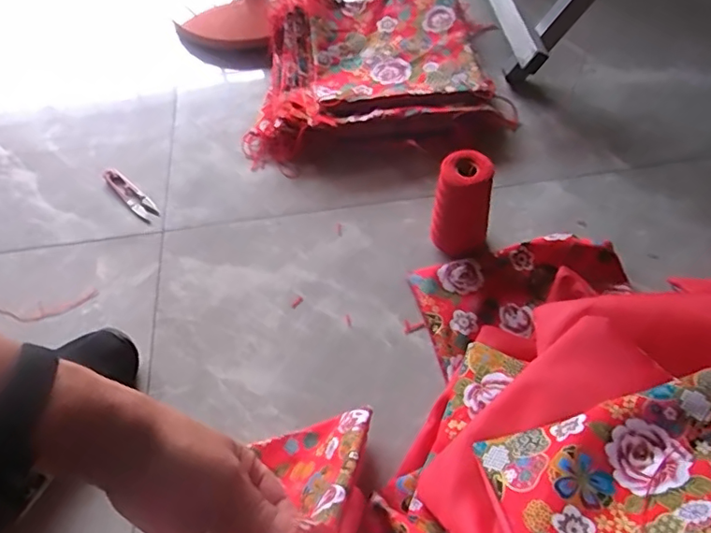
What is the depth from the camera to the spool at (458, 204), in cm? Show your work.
Edge pixels: (467, 149), (454, 258)
Physical size across the view ≈ 11.4 cm
Apparent size = sqrt((467 - 454)^2 + (258 - 149)^2) = 110 px
Focal length ≈ 550 px
Distance = focal length * physical size / apparent size = 550 * 11.4 / 110 = 57.0 cm
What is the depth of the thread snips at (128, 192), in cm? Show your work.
Edge pixels: (108, 168), (156, 216)
Physical size across the view ≈ 8.4 cm
Apparent size = sqrt((156 - 108)^2 + (216 - 168)^2) = 68 px
Distance = focal length * physical size / apparent size = 550 * 8.4 / 68 = 67.9 cm
